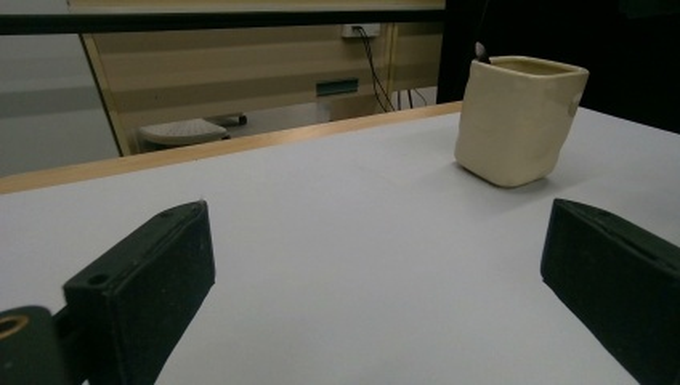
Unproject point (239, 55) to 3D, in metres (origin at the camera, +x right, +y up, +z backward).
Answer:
(-0.388, 0.527, -1.333)

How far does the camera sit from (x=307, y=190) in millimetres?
331

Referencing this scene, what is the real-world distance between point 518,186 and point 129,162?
1.439ft

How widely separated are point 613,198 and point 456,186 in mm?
146

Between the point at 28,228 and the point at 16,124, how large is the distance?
1.16 meters

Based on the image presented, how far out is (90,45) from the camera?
109.3 centimetres

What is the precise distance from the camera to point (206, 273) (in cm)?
9.0

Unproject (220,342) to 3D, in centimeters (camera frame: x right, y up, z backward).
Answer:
(-6.5, -8.1, -18.8)

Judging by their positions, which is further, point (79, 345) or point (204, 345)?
point (204, 345)

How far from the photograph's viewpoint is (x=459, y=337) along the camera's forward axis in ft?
0.64

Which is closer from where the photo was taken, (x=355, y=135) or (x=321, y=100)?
(x=355, y=135)

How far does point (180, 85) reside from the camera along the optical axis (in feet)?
4.24

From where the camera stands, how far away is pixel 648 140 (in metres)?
0.45

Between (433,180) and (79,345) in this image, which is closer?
(79,345)

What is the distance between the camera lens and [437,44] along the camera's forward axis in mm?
1700

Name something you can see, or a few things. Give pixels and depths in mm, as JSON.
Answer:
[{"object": "cup", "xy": [518, 119], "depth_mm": 296}]

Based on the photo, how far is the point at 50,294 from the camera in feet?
0.70

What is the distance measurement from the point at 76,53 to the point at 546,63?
131.1 cm
